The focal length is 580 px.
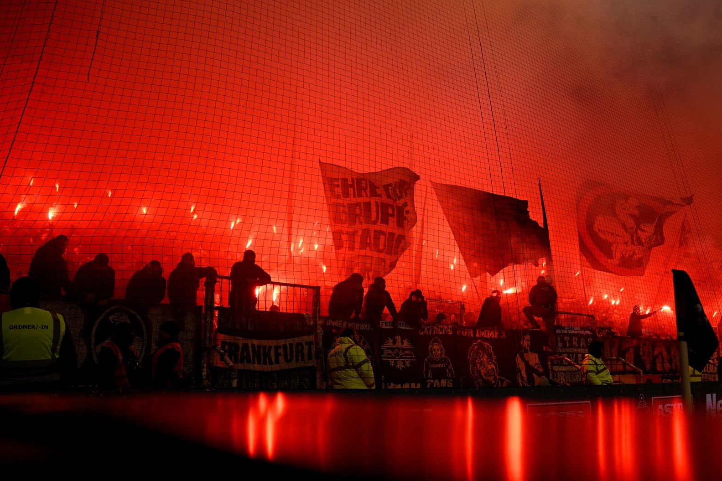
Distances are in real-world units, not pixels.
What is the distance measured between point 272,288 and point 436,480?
15.9 ft

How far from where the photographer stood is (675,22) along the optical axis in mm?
9161

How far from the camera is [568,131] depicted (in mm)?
7864

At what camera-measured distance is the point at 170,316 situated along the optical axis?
4109 mm

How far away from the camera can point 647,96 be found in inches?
360

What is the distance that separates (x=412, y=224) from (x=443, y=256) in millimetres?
548

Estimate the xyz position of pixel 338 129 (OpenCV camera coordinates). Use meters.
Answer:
(-0.24, -1.20, 6.24)

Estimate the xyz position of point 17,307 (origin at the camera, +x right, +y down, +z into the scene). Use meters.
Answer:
(-1.57, 0.30, 2.76)

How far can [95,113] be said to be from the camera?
17.8ft

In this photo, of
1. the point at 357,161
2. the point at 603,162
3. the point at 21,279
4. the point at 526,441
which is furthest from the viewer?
the point at 603,162

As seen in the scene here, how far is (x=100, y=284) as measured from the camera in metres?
4.24

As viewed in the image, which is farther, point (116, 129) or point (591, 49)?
point (591, 49)

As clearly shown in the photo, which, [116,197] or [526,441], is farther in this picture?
[116,197]

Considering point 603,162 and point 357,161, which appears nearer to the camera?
point 357,161

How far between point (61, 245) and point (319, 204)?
2346mm

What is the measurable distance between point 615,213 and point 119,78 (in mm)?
6451

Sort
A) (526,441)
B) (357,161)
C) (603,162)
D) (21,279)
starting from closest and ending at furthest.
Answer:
(526,441)
(21,279)
(357,161)
(603,162)

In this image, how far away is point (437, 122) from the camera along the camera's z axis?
6749 millimetres

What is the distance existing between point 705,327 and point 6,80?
5.81 metres

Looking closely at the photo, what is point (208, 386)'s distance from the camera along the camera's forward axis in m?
3.85

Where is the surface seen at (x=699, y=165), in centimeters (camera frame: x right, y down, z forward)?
(572, -126, 948)

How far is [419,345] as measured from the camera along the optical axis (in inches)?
193

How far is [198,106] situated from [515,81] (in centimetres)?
406
